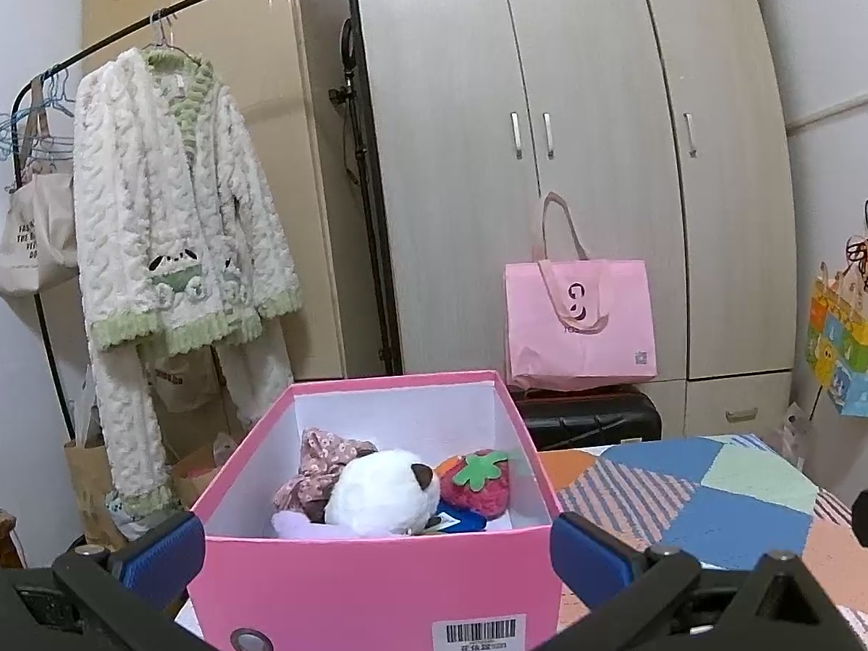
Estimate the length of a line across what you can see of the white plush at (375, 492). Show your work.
True size ≈ 7.5 cm
Endpoints: (331, 494), (439, 490)
Apparent size = √((439 - 331)² + (494 - 490)²) = 108 px
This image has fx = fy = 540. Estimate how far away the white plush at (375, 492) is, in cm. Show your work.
Depth = focal length × true size / apparent size = 540 × 7.5 / 108 = 37.5 cm
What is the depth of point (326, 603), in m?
0.258
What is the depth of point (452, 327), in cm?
119.8
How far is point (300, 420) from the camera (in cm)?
53.1
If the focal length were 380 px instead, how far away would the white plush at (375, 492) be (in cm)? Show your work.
Depth = focal length × true size / apparent size = 380 × 7.5 / 108 = 26.4 cm
